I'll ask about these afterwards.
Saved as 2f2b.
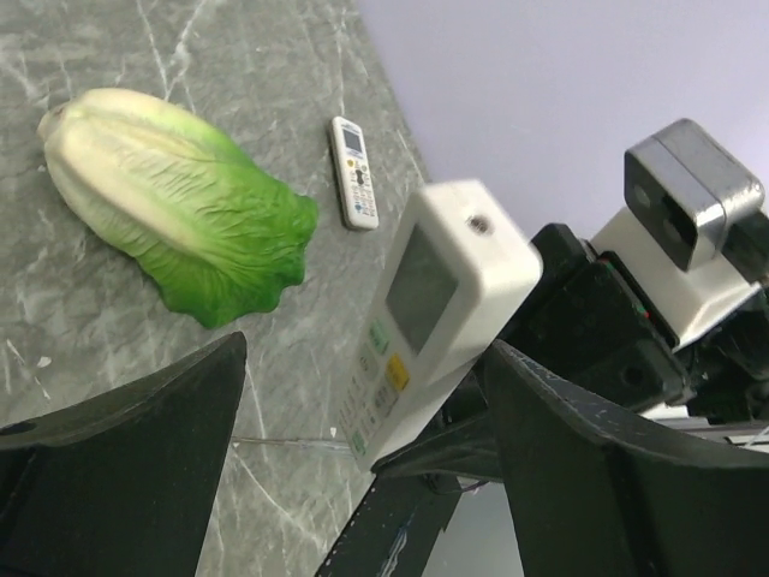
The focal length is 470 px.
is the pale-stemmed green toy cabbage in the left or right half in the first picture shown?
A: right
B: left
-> B: left
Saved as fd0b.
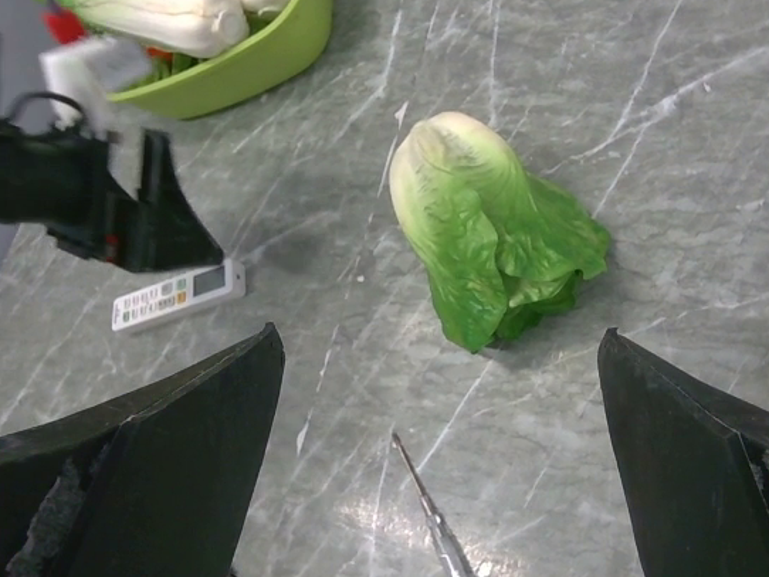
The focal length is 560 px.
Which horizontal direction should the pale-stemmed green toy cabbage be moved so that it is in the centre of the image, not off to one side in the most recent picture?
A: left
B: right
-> A: left
